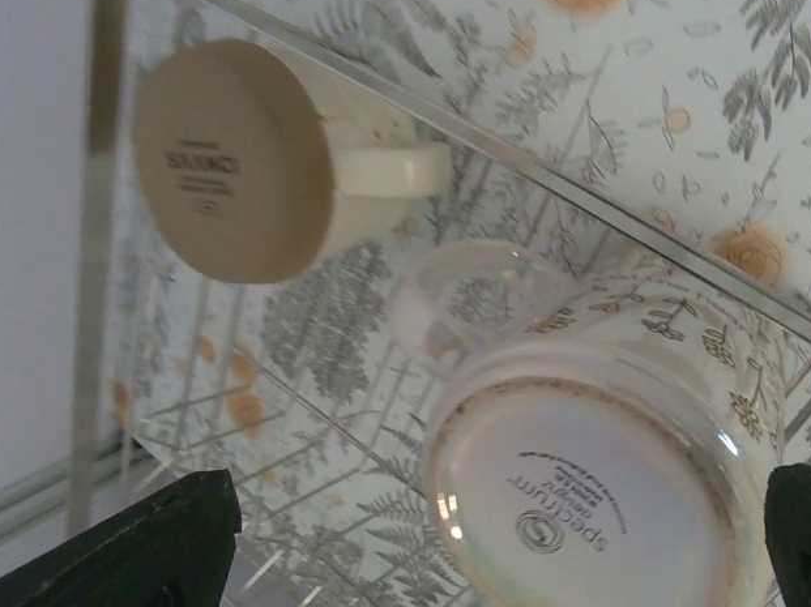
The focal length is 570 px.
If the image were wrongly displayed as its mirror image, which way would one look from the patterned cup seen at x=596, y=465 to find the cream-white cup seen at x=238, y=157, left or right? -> Right.
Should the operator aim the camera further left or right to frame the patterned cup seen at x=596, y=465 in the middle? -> Right.
